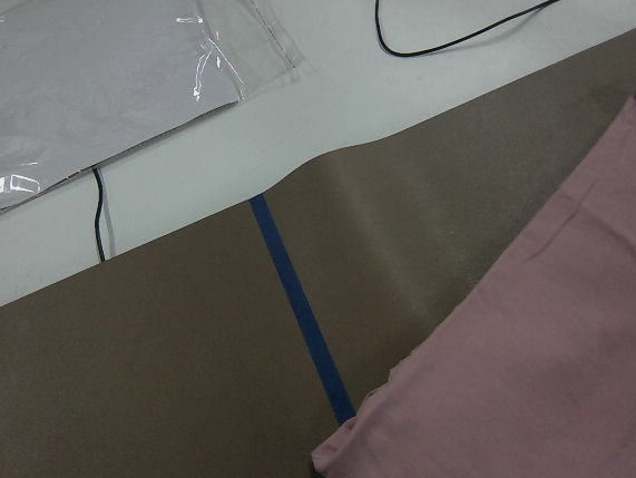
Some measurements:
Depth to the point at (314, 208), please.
It's roughly 32.4 centimetres from the lens.
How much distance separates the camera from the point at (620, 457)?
It's about 23.5 centimetres away.
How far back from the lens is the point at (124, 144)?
Depth: 52.0 centimetres.
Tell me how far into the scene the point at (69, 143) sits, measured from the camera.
Roughly 53.2 centimetres.
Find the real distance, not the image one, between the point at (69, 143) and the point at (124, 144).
Best guess: 6.3 centimetres.
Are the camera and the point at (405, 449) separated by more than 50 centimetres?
No.
